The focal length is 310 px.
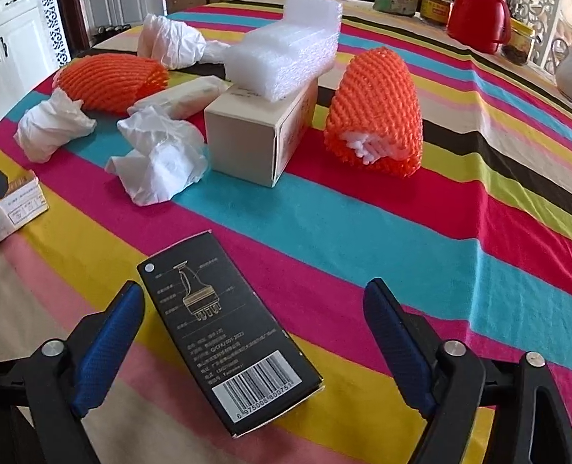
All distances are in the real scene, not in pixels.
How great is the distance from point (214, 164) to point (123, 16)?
10.943 feet

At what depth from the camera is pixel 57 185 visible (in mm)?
200

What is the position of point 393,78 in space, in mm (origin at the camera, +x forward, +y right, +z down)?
(218, 89, -120)

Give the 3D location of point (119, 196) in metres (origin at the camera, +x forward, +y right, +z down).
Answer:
(0.199, -0.118, -0.023)

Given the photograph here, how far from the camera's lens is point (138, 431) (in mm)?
112

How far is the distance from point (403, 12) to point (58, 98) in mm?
800

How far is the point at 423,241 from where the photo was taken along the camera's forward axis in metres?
0.193

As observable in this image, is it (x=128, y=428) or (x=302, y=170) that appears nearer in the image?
(x=128, y=428)

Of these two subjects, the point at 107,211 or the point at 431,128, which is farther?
the point at 431,128

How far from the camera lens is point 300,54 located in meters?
0.185

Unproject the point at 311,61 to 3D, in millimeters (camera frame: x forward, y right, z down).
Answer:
(197, 20, -120)

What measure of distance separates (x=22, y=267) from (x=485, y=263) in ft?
1.036

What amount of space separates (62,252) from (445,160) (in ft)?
1.024

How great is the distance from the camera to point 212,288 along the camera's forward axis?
0.399 ft

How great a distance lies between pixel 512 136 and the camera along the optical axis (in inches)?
11.77

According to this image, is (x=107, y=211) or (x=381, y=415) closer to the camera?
(x=381, y=415)

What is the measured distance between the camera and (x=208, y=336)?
0.358 feet

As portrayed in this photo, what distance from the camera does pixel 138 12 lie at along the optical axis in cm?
225.7

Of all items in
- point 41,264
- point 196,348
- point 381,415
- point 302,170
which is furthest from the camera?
point 302,170

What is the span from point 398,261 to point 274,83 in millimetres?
135

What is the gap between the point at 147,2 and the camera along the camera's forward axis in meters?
2.211

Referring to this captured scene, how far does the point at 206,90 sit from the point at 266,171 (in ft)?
0.392

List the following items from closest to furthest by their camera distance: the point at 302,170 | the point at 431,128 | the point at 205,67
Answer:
1. the point at 302,170
2. the point at 431,128
3. the point at 205,67
